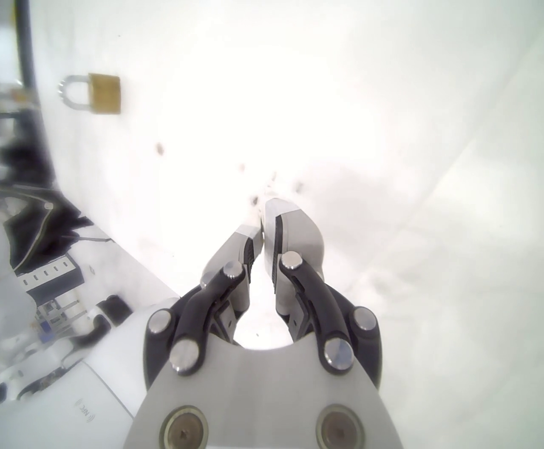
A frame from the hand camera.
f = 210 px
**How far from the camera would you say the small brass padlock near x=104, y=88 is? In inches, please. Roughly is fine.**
9 in

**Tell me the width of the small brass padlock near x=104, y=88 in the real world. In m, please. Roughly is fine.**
0.04 m

